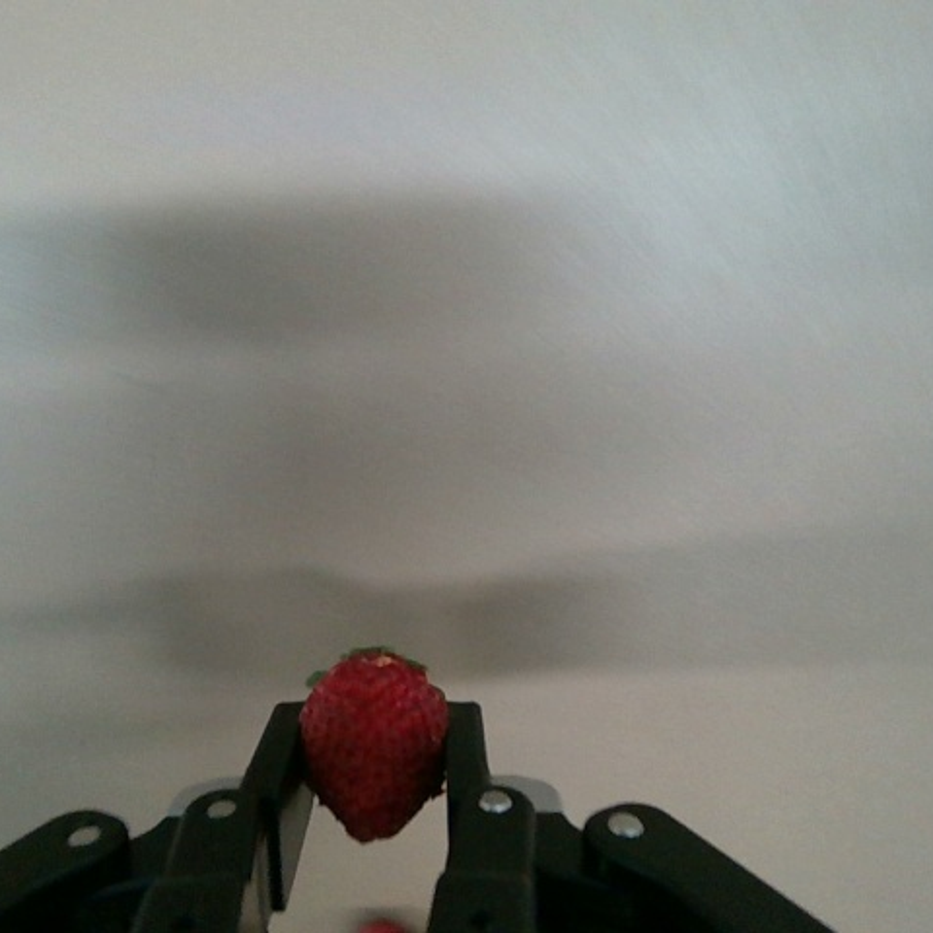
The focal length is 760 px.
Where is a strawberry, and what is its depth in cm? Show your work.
Position in the image: (372, 714)
Opposite edges: (362, 649), (392, 835)
Apparent size = sqrt((392 - 362)^2 + (835 - 649)^2) = 188 px
Physical size ≈ 3.5 cm
Distance = focal length * physical size / apparent size = 760 * 3.5 / 188 = 14.1 cm
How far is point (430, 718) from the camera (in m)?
0.14
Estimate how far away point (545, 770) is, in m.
0.22
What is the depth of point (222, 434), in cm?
19.6
